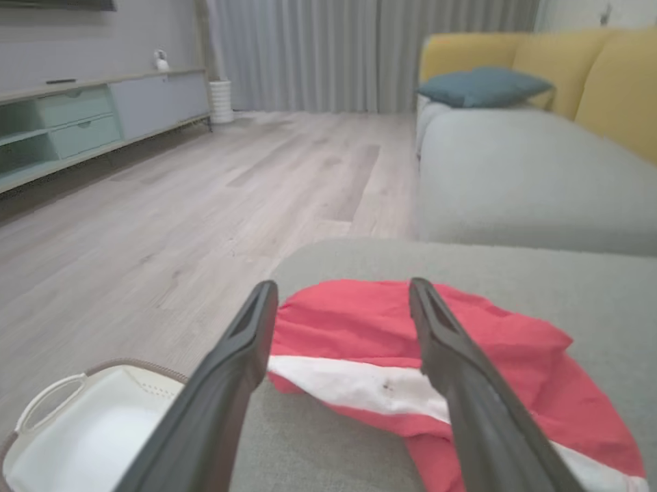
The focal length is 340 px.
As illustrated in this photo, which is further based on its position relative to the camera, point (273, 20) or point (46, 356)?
point (273, 20)

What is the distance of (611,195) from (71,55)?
2726 millimetres

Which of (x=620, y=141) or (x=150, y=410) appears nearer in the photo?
(x=150, y=410)

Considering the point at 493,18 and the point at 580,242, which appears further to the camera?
the point at 493,18

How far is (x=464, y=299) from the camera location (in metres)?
0.278

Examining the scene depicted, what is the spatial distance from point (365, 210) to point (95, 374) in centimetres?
110.6

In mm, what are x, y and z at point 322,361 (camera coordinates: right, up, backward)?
(-4, -80, -228)

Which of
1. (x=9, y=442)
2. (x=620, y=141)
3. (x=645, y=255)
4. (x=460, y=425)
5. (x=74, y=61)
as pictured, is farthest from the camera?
(x=74, y=61)

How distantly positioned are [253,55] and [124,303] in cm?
342.1

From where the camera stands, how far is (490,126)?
1107mm

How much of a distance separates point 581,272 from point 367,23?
11.751 feet

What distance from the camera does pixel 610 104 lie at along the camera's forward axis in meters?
1.096

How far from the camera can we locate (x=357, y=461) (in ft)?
0.709

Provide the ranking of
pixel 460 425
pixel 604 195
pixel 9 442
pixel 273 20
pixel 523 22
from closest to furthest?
pixel 460 425 < pixel 9 442 < pixel 604 195 < pixel 523 22 < pixel 273 20

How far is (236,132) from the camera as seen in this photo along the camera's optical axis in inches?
113.31

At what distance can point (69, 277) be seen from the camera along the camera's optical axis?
1091 millimetres

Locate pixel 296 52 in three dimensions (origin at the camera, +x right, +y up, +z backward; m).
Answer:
(-0.322, 1.989, -3.496)

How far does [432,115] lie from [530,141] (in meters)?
0.739

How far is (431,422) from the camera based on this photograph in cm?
19.2

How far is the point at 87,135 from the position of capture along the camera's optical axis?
181.3 cm

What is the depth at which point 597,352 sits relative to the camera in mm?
267

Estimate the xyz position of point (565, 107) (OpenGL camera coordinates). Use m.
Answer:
(1.051, 0.617, -1.439)

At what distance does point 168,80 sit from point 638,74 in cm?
254.1
